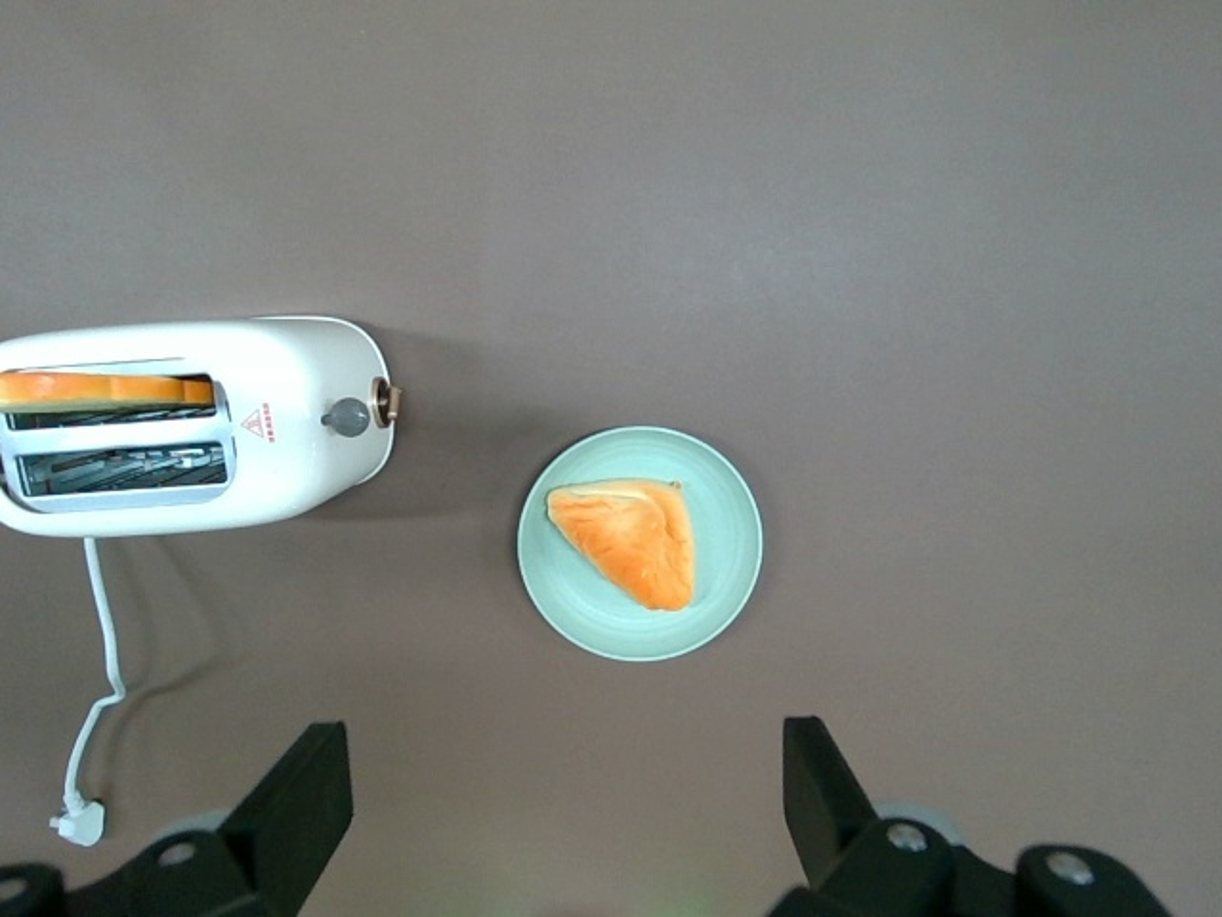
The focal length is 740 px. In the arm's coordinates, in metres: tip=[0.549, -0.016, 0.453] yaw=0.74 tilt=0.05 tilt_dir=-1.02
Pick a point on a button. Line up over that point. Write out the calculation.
Button: at (346, 419)
Where the gripper would land: (615, 426)
Offset right in the picture ≈ -0.163 m
Offset up in the picture ≈ 0.028 m
Picture right, in the arm's axes = (cos(yaw), sin(yaw)) = (cos(0.74), sin(0.74)) = (0.738, 0.674)
Picture up, in the arm's axes = (-sin(yaw), cos(yaw)) = (-0.674, 0.738)
Move = offset right × picture right + offset up × picture up = -0.163 × (0.738, 0.674) + 0.028 × (-0.674, 0.738) = (-0.139, -0.089) m
Target = tip + move = (0.549, -0.016) + (-0.139, -0.089) = (0.410, -0.105) m
Distance to move = √((-0.139)² + (-0.089)²) = 0.165 m
Lined up before the move (within 0.02 m)? 0.165 ≥ 0.02, so no
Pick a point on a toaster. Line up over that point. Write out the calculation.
Toaster: at (189, 426)
Where the gripper would land: (615, 426)
Offset right in the picture ≈ -0.257 m
Offset up in the picture ≈ 0.027 m
Picture right, in the arm's axes = (cos(yaw), sin(yaw)) = (cos(0.74), sin(0.74)) = (0.738, 0.674)
Picture up, in the arm's axes = (-sin(yaw), cos(yaw)) = (-0.674, 0.738)
Move = offset right × picture right + offset up × picture up = -0.257 × (0.738, 0.674) + 0.027 × (-0.674, 0.738) = (-0.208, -0.153) m
Target = tip + move = (0.549, -0.016) + (-0.208, -0.153) = (0.341, -0.169) m
Distance to move = √((-0.208)² + (-0.153)²) = 0.258 m
Lined up before the move (within 0.02 m)? 0.258 ≥ 0.02, so no
